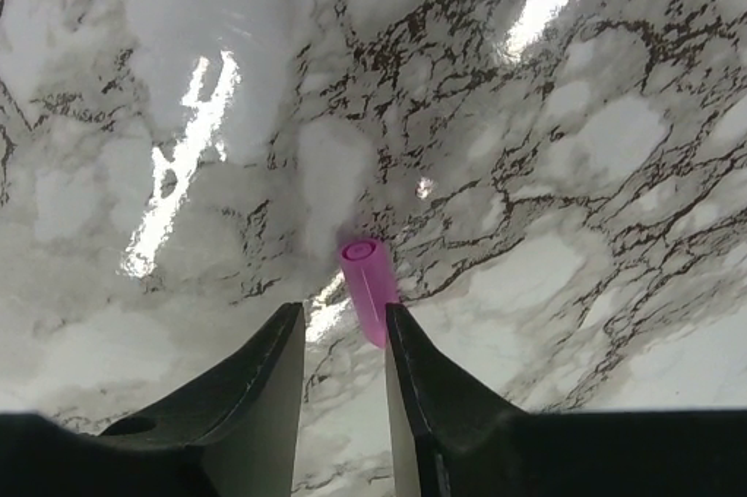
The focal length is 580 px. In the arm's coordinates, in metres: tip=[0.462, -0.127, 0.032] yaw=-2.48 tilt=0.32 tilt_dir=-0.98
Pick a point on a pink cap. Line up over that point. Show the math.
Pink cap: pixel (364, 281)
Where the gripper would land: (343, 292)
Error right in the picture ≈ 0.005 m
Error up in the picture ≈ 0.006 m
Picture right, in the arm's axes = (cos(yaw), sin(yaw)) = (cos(-2.48), sin(-2.48)) = (-0.789, -0.614)
Picture up, in the arm's axes = (-sin(yaw), cos(yaw)) = (0.614, -0.789)
Move = error right · picture right + error up · picture up = 0.005 · (-0.789, -0.614) + 0.006 · (0.614, -0.789) = (0.000, -0.008) m
Target = tip + move = (0.462, -0.127) + (0.000, -0.008) = (0.462, -0.135) m
Distance to move = √(0.000² + (-0.008)²) = 0.008 m
Lined up already (within 0.02 m)? 0.008 < 0.02, so yes
